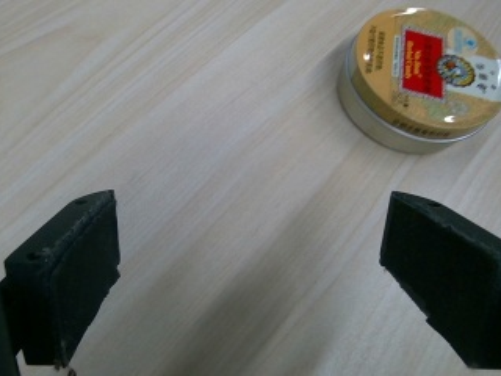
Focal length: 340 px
Is the round candy tin's width under 0.13 m? Answer in JSON.
Answer: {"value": true}
